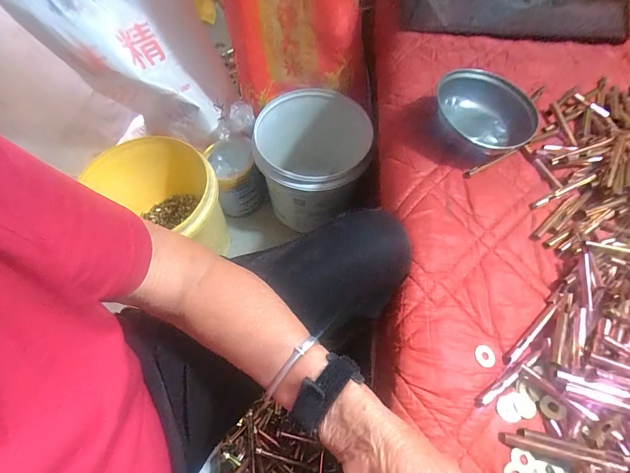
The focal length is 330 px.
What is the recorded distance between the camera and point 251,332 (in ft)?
0.932

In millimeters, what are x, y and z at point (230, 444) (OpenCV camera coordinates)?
(-153, 380, 599)

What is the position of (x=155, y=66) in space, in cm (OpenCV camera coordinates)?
(-39.6, -42.2, 81.6)

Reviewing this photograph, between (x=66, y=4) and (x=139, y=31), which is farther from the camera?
(x=139, y=31)

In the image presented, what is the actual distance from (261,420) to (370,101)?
2.631 ft

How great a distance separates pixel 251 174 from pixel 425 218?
53.3cm

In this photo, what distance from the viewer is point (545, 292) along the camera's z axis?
1.252 ft

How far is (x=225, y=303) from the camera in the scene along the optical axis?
29.8 centimetres

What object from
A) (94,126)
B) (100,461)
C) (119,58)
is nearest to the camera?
(100,461)

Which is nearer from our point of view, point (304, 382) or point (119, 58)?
point (304, 382)

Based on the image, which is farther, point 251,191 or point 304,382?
point 251,191

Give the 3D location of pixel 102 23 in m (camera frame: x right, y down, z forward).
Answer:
(-0.478, -0.479, 0.739)

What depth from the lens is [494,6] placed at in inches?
19.85

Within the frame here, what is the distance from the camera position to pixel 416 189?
0.438 metres

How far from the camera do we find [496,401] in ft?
1.066

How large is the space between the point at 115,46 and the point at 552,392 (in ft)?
3.344

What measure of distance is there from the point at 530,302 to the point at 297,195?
0.491 m

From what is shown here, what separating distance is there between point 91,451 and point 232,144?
0.770 m

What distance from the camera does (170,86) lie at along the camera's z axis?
830 millimetres

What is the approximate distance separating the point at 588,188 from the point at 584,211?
38 millimetres

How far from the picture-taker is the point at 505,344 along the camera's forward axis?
1.158 ft

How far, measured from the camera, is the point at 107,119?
120.3 cm

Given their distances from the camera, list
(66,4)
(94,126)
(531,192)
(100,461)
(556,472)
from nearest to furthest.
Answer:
(100,461)
(556,472)
(531,192)
(66,4)
(94,126)
